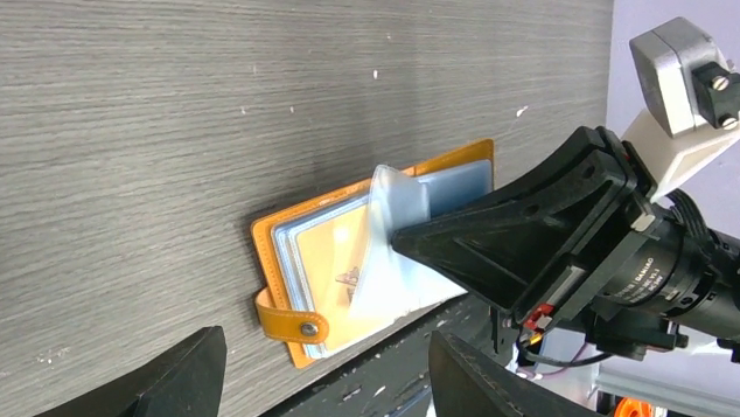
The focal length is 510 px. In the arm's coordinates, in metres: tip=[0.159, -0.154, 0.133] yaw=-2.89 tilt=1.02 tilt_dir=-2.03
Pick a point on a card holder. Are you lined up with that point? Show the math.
Card holder: pixel (298, 327)
Where the gripper would land if lowered straight down: (130, 278)
Error right in the picture ≈ 0.080 m
Error up in the picture ≈ -0.035 m
Picture right, in the arm's axes = (cos(yaw), sin(yaw)) = (cos(-2.89), sin(-2.89)) = (-0.969, -0.249)
Picture up, in the arm's axes = (-sin(yaw), cos(yaw)) = (0.249, -0.969)
Move = error right × picture right + error up × picture up = 0.080 × (-0.969, -0.249) + (-0.035) × (0.249, -0.969) = (-0.086, 0.014) m
Goal = tip + move = (0.159, -0.154) + (-0.086, 0.014) = (0.073, -0.140) m
Distance to move = √((-0.086)² + 0.014²) = 0.087 m
Lined up (within 0.02 m)? 0.087 ≥ 0.02, so no
